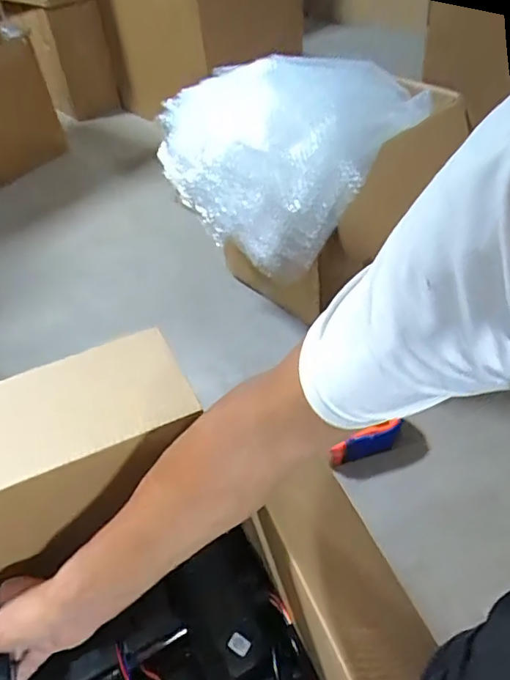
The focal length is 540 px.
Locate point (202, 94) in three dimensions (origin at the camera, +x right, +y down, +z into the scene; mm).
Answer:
(-96, -450, 992)

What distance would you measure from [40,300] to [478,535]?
1096 millimetres

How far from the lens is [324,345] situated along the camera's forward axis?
34.1 cm

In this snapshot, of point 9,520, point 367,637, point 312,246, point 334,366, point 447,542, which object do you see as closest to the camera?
point 334,366

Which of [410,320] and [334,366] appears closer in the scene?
[410,320]

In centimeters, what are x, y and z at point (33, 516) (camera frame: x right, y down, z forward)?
(-21.5, 17.1, 52.4)

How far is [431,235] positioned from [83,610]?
1.405 ft

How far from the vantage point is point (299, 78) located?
846 mm

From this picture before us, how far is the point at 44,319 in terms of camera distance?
1.37 metres

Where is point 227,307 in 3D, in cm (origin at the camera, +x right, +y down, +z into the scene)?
(-6.5, -7.7, 128.3)

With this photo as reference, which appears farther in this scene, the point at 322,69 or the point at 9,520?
the point at 322,69

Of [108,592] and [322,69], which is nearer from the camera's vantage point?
[108,592]

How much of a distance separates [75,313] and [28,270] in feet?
0.53

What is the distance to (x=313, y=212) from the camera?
85.7cm

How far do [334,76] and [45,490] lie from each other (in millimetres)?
712

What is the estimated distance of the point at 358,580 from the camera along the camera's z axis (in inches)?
18.14

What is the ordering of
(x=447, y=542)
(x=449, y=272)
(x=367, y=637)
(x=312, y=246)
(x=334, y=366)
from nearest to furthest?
(x=449, y=272), (x=334, y=366), (x=367, y=637), (x=447, y=542), (x=312, y=246)

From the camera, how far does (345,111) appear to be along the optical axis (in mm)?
814

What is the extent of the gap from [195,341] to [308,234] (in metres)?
0.43

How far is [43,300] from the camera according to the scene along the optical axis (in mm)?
1350

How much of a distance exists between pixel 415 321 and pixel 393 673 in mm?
302

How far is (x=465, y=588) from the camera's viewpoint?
771mm

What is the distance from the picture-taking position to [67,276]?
1340mm
